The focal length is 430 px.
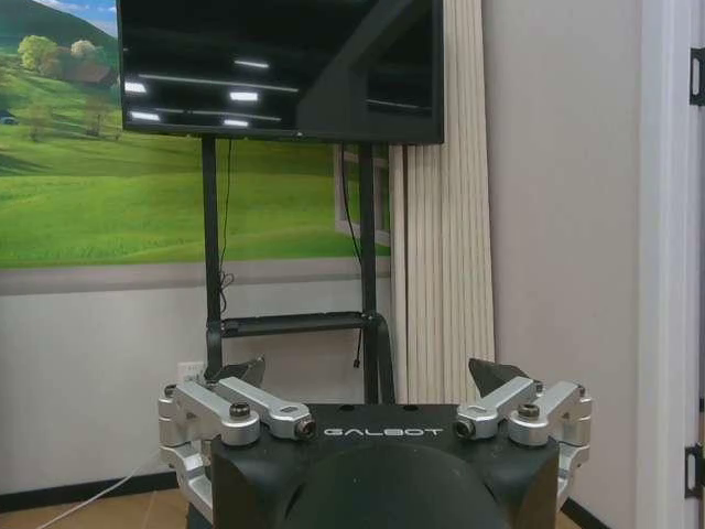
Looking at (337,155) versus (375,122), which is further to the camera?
(337,155)

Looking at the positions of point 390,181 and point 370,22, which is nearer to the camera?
point 370,22

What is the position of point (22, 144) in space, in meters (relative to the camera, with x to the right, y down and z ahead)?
(-1.018, -0.383, 1.335)

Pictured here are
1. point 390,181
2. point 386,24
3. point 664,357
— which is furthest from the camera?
point 390,181

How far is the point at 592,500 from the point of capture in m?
1.226

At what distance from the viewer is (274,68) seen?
127.1cm

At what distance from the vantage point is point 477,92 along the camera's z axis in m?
1.553

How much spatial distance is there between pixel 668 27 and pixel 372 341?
3.830 feet

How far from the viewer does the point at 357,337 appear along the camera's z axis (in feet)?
5.359

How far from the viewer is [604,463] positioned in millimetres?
1179

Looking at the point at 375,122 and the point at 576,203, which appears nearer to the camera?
the point at 576,203

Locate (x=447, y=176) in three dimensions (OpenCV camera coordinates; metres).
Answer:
(0.357, -0.323, 1.539)

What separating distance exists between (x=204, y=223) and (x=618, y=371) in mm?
1255

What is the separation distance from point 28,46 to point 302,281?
1136 mm

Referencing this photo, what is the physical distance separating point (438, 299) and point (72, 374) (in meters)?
1.266

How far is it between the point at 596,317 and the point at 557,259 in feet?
0.704

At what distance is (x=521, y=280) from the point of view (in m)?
1.480

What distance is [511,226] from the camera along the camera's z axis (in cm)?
151.6

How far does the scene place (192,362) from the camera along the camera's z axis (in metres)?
1.491

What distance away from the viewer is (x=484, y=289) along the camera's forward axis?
158.9 centimetres

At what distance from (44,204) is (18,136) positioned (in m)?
0.221

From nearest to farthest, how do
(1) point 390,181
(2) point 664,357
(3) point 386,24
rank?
(2) point 664,357
(3) point 386,24
(1) point 390,181

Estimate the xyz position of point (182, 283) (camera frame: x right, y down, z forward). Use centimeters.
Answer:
(-56.6, 5.7, 147.2)
